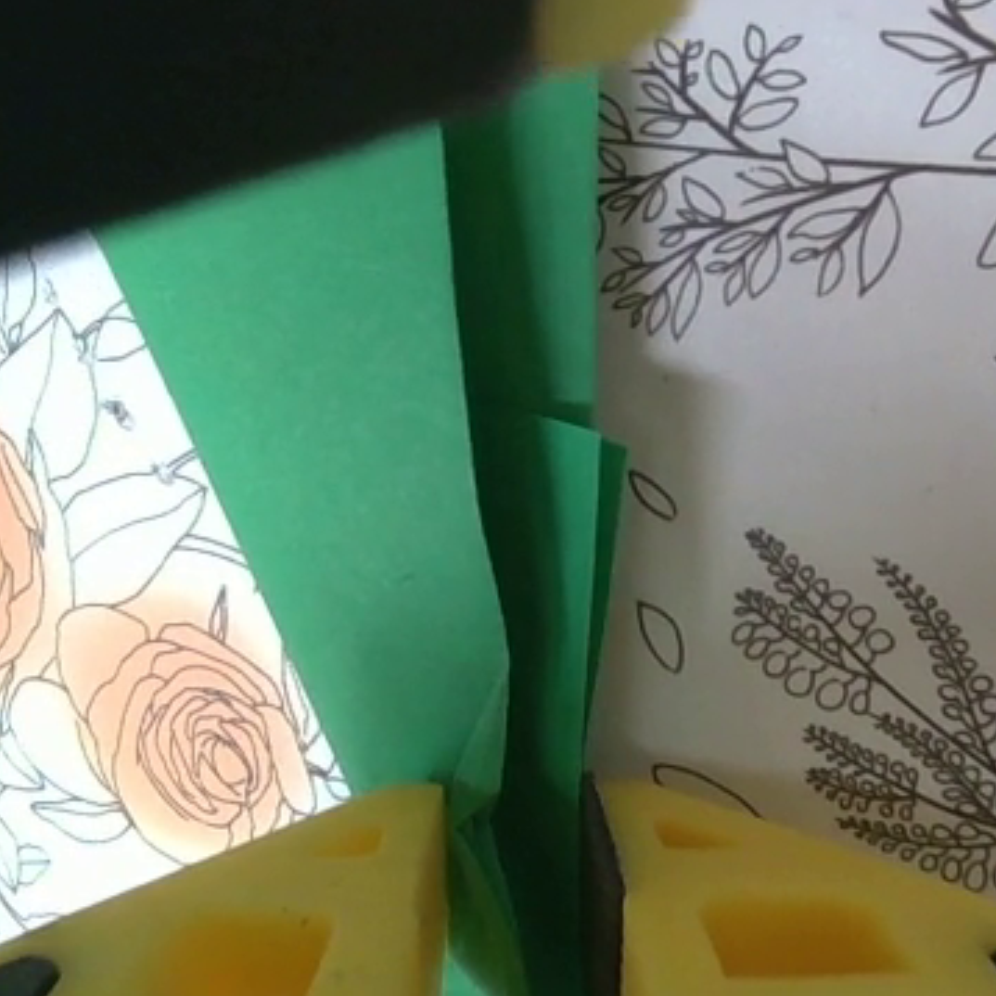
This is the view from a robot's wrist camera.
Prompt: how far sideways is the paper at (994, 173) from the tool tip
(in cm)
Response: 3.5 right

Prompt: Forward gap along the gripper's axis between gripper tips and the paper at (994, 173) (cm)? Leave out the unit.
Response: 1.0

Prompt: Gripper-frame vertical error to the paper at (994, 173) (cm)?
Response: 5.4 up

